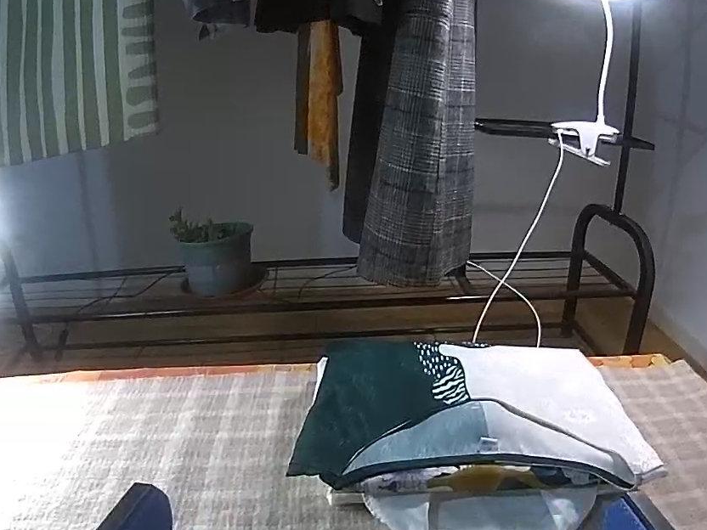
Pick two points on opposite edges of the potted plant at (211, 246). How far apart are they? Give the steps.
True span ≈ 14.7 cm
Edge pixels: (211, 219), (212, 296)
Apparent span = sqrt((212 - 211)^2 + (296 - 219)^2) = 77 px
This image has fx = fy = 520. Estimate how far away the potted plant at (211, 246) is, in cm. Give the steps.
Depth = focal length * true span / apparent span = 520 * 14.7 / 77 = 99.3 cm
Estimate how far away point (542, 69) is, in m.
1.269
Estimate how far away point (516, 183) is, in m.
1.458
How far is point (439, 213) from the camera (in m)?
0.705
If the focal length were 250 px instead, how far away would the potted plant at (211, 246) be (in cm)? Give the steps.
Depth = focal length * true span / apparent span = 250 * 14.7 / 77 = 47.7 cm
